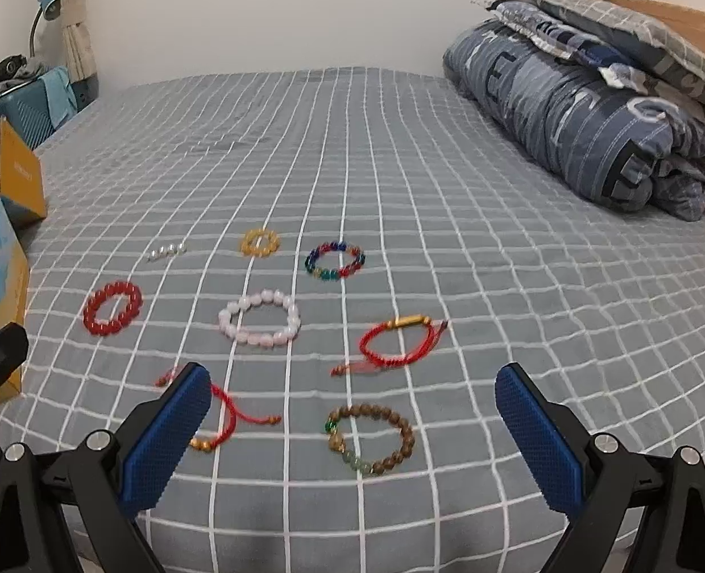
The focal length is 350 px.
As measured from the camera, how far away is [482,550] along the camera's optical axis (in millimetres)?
167

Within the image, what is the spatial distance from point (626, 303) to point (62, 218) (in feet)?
2.819

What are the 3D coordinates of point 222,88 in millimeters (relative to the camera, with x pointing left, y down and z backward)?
(439, -654, -974)

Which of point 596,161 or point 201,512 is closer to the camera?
point 201,512

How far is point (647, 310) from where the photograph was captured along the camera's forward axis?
321 millimetres

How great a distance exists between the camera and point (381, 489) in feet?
0.669

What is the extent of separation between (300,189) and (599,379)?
0.472 metres

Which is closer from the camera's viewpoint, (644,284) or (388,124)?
(644,284)

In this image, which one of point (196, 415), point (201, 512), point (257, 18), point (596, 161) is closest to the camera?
point (196, 415)

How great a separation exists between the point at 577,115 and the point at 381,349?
578 mm

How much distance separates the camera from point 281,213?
460 millimetres

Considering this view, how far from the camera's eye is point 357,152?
665 millimetres

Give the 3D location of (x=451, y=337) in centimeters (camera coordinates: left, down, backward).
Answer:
(-9.0, 4.7, -30.9)

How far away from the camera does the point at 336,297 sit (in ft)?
1.124

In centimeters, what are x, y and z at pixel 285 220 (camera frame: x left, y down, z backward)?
(8.7, -8.6, -44.6)

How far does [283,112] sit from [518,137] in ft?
2.040

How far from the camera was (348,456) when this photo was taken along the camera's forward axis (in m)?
0.222

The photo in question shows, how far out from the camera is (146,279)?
34.7cm

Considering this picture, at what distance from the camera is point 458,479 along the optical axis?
207 millimetres

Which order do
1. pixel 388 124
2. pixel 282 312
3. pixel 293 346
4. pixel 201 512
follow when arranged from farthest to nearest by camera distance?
pixel 388 124 → pixel 282 312 → pixel 293 346 → pixel 201 512

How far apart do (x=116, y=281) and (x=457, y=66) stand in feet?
3.737

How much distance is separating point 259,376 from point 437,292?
7.64 inches

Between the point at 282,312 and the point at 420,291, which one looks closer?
the point at 282,312
